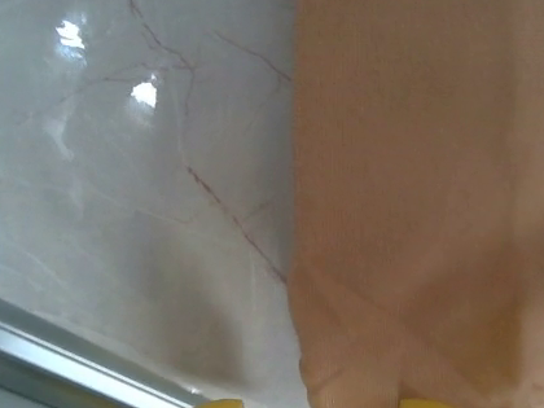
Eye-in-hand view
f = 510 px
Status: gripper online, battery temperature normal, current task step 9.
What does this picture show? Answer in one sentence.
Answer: A piece of tan or orange-brown fabric lies on a shiny grey marble-look surface with reddish veins, with two yellow tips showing at the bottom edge.
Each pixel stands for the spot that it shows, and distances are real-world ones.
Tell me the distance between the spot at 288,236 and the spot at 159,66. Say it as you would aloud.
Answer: Three centimetres
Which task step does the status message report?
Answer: The status message reports task step 9.
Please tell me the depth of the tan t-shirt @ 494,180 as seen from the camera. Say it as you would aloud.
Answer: Seven centimetres
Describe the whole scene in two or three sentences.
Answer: Orange-brown cloth fills the right side of the view, with some folds near the bottom. On the left is a glossy grey surface with reddish-brown veins and bright light reflections. A silvery metallic strip crosses the lower left corner, and yellow gripper tips peek in at the bottom.
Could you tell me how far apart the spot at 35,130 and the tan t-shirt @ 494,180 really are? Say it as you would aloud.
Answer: Seven centimetres
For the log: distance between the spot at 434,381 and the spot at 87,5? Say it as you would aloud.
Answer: Eight centimetres
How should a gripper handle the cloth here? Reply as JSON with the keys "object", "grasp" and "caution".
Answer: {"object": "tan cloth", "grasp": "pinch a raised fold or the edge between the fingertips", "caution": "lift slowly so the fabric does not slip or bunch up, and avoid scraping the surface under it"}
